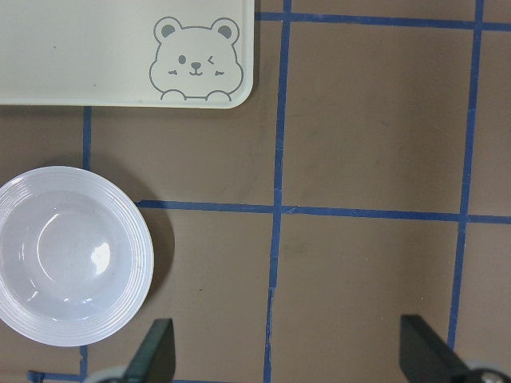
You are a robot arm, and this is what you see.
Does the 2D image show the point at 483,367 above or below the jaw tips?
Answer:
below
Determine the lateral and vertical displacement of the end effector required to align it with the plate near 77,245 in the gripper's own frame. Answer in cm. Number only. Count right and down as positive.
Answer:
-24.6, 4.1
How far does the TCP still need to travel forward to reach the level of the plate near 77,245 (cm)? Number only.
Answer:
31.4
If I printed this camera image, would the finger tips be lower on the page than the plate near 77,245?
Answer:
yes
